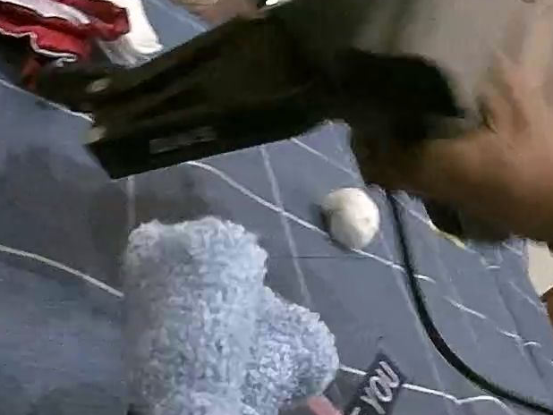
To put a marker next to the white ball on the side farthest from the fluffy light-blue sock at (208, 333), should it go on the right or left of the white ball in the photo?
Right
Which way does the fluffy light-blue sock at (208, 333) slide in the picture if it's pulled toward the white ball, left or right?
Right
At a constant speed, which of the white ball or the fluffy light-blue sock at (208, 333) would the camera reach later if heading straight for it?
The white ball
